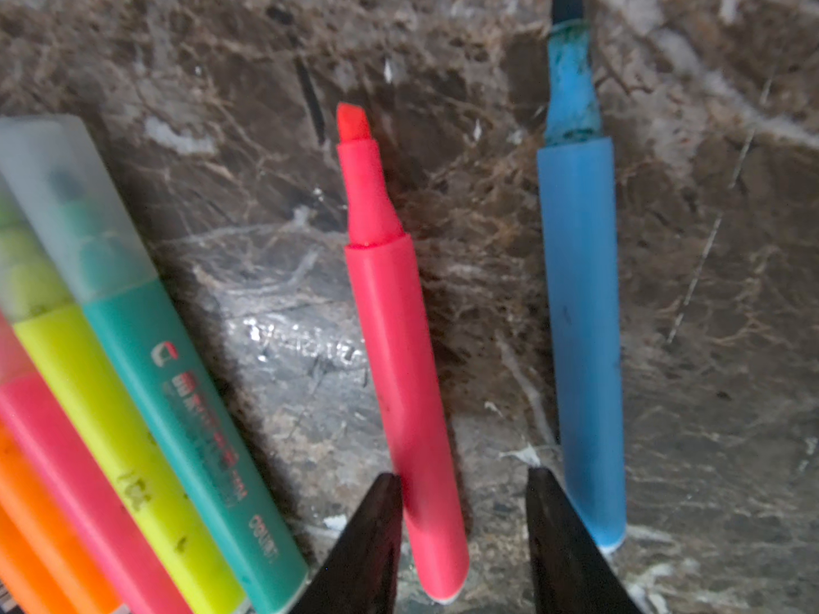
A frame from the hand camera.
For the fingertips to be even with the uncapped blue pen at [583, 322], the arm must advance 0.7 cm.
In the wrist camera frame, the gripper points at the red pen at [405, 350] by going up.
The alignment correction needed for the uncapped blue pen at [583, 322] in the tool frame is 2.5 cm right and 4.3 cm up.
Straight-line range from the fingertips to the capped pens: 9.6 cm.
